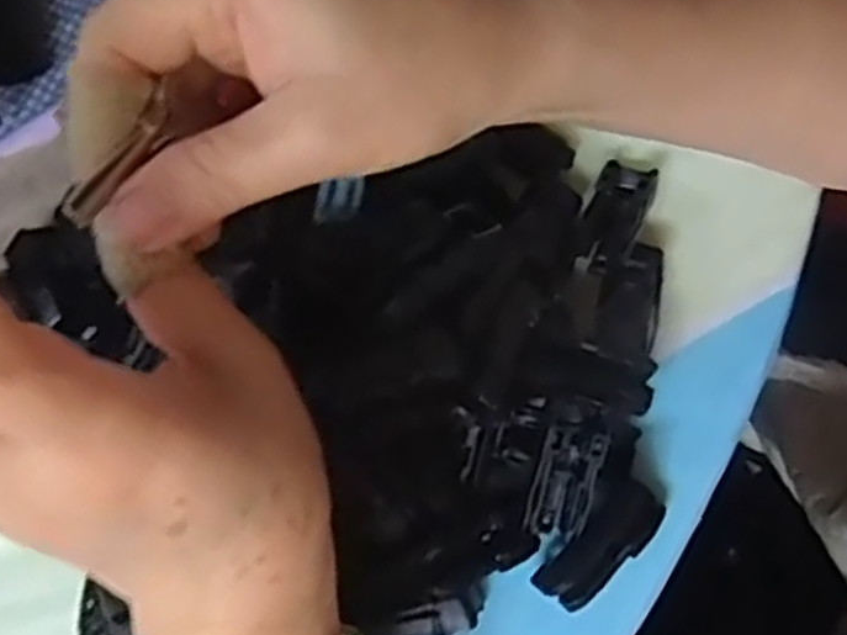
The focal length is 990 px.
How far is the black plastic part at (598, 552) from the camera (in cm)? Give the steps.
Edge pixels: (651, 490), (554, 598)
Physical size ≈ 4.7 cm
Apparent size = sqrt((651 - 554)^2 + (598 - 490)^2) = 145 px
Distance from the camera = focal length * physical size / apparent size = 990 * 4.7 / 145 = 32.1 cm
